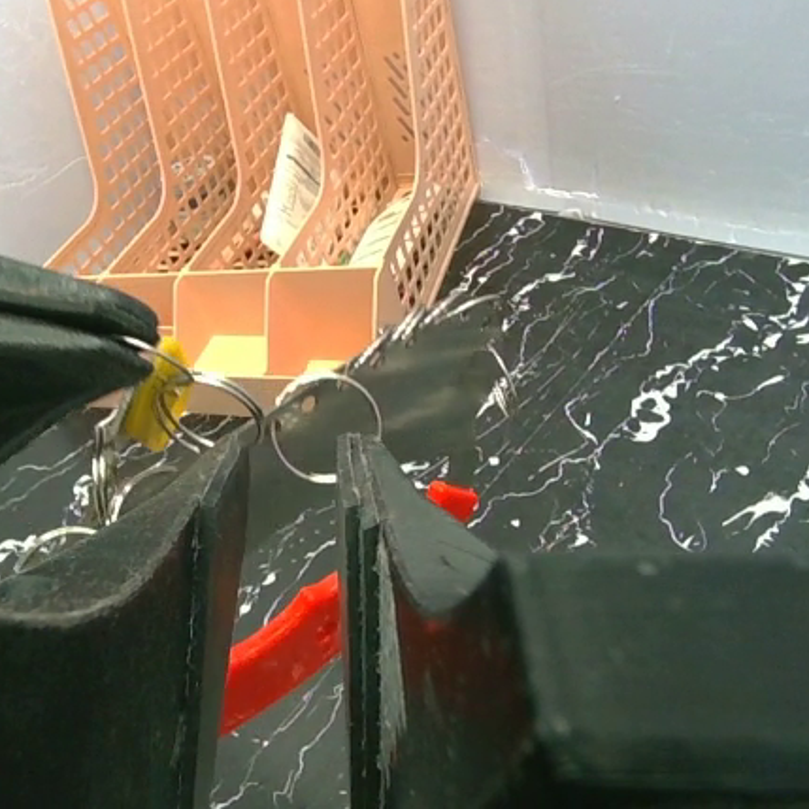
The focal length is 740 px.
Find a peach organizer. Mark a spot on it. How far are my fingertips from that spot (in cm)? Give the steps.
Where the fingertips would meet: at (291, 447), depth ≈ 14.9 cm
Peach organizer: at (214, 27), depth ≈ 59.2 cm
Forward = object depth − fingertip depth = 59.2 − 14.9 = 44.3 cm
Right of the fingertips ≈ -8.6 cm
Down from the fingertips ≈ -28.6 cm
Distance = √(forward² + right² + down²) = √(44.3² + (-8.6)² + (-28.6)²) = 53.4 cm
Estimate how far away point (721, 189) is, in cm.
55.2
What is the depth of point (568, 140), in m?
0.623
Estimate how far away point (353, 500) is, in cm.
10.6
